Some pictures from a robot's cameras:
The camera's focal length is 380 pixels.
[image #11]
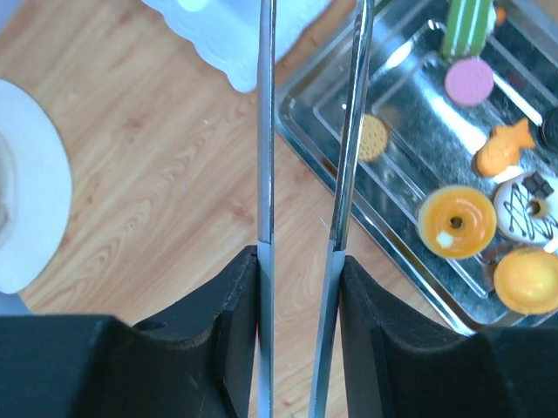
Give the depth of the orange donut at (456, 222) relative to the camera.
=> 35.0 cm.
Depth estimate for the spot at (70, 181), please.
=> 50.2 cm.
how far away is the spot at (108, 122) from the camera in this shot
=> 48.7 cm.
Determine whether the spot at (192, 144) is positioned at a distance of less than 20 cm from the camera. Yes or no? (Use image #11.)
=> No.
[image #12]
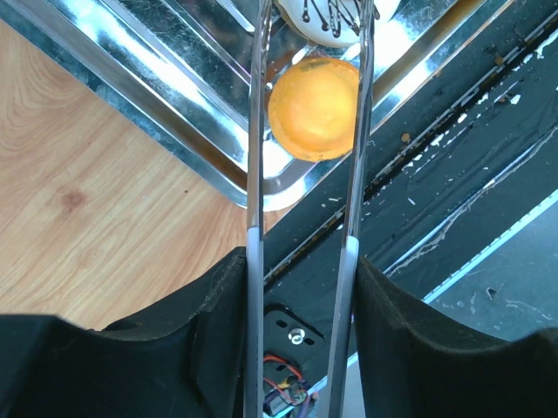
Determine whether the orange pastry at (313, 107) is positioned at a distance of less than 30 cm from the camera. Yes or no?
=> Yes.
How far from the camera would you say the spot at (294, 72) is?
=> 21.0 cm.
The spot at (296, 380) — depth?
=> 35.8 cm.
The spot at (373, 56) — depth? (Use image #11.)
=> 38.9 cm.
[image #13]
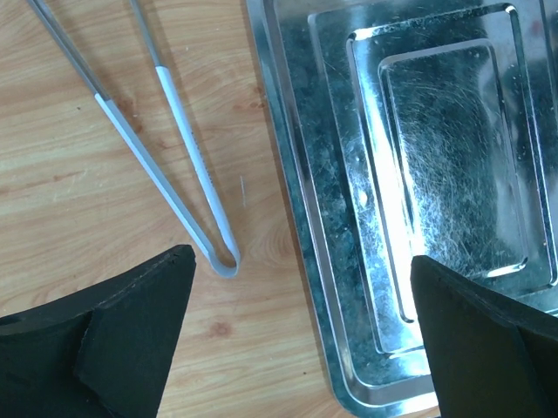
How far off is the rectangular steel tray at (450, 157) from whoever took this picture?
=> 27.4 cm.
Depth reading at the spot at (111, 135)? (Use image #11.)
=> 48.6 cm.
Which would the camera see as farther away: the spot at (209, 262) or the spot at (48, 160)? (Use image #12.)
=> The spot at (209, 262).
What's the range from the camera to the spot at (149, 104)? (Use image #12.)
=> 23.1 cm.
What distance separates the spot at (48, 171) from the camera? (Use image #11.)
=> 49.8 cm.
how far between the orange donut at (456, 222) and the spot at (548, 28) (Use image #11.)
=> 20.2 cm.
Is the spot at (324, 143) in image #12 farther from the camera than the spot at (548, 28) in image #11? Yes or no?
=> No.
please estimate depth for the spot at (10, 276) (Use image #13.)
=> 27.6 cm.
